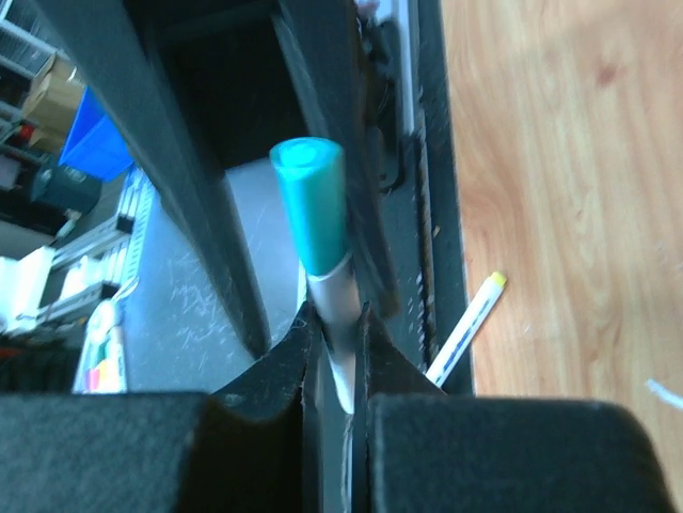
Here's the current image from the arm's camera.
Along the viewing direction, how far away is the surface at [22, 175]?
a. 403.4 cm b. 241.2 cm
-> a
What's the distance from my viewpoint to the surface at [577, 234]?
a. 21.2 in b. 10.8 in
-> b
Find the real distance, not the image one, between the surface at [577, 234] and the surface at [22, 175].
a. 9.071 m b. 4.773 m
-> b
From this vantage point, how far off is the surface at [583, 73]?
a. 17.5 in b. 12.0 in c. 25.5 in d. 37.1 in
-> b
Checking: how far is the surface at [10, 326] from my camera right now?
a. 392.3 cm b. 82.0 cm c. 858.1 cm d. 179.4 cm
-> b
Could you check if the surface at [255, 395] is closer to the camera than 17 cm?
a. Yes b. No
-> a
